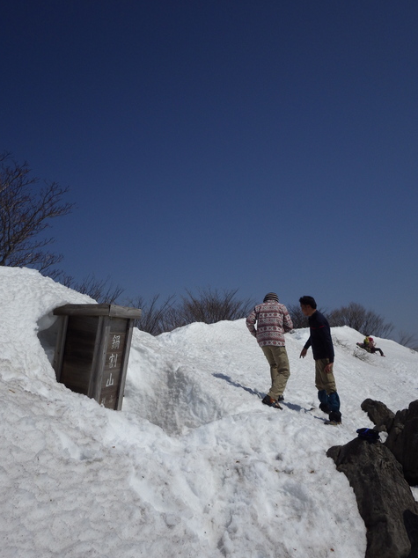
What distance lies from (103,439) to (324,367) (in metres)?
3.67

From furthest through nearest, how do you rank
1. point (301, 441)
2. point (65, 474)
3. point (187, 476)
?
point (301, 441)
point (187, 476)
point (65, 474)

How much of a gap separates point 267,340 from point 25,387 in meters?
3.61

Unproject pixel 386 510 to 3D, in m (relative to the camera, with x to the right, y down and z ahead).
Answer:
(1.49, 1.94, 3.26)

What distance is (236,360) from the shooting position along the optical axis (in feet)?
31.9

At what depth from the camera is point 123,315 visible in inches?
198

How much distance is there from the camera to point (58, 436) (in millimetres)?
3154

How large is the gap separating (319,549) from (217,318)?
1932 centimetres

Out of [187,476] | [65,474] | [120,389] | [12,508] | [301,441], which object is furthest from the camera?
[120,389]

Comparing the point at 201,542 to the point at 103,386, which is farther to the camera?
the point at 103,386

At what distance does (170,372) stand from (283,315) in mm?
2056

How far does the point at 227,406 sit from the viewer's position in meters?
5.39

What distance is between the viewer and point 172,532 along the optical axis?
8.95ft

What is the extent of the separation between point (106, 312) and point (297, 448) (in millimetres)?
2630

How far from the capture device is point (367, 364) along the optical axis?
15943 millimetres

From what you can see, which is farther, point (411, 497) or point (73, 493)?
point (411, 497)

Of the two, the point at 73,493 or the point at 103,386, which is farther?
the point at 103,386

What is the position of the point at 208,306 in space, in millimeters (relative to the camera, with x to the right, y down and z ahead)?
(-48, 1637, 22413)

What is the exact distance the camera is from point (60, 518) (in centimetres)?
244

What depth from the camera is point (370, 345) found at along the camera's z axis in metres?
19.4

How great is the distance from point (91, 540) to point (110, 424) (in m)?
1.35

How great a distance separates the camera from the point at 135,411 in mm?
5682

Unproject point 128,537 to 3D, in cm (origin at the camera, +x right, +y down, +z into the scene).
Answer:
(-52, 168, 253)
